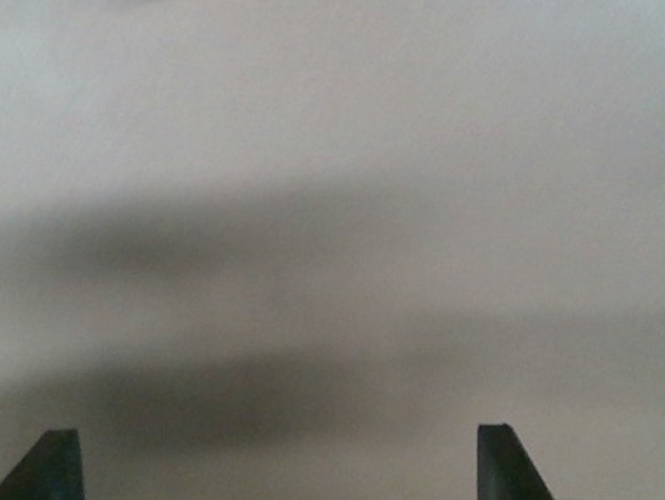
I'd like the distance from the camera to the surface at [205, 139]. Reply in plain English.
The surface at [205, 139] sits about 26.6 cm away.
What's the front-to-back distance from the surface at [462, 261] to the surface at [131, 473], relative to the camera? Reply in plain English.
4.3 cm, approximately.
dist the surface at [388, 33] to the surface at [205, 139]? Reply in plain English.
Approximately 8.3 cm.
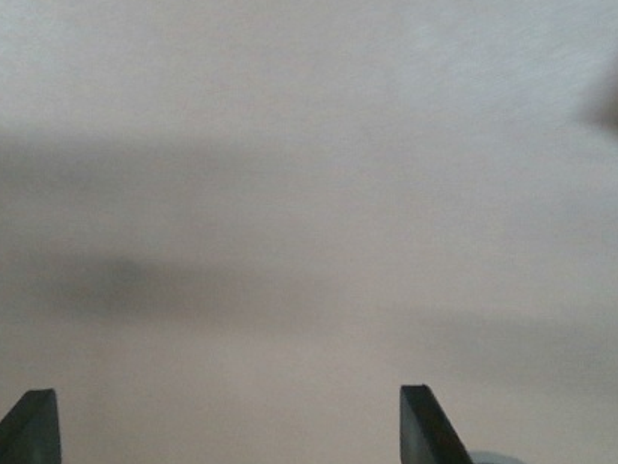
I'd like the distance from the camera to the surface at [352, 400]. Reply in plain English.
The surface at [352, 400] sits about 34.4 cm away.
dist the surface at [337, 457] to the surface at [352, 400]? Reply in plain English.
Approximately 3.7 cm.
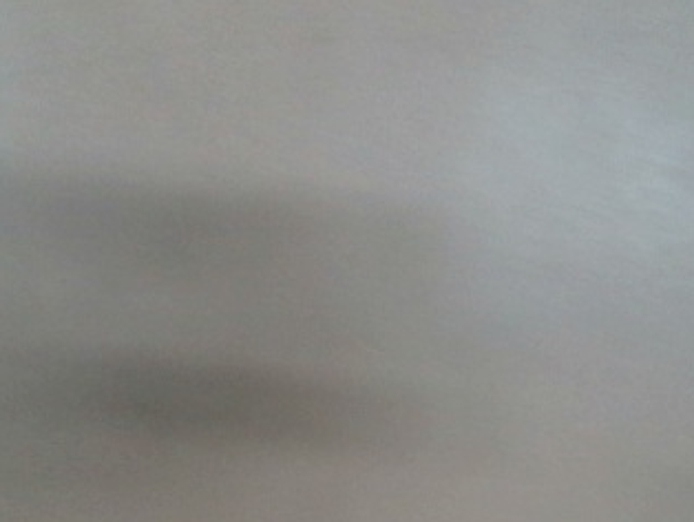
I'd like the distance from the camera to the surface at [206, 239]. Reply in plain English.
The surface at [206, 239] sits about 38.2 cm away.
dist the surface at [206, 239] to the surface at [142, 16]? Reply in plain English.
Approximately 9.8 cm.
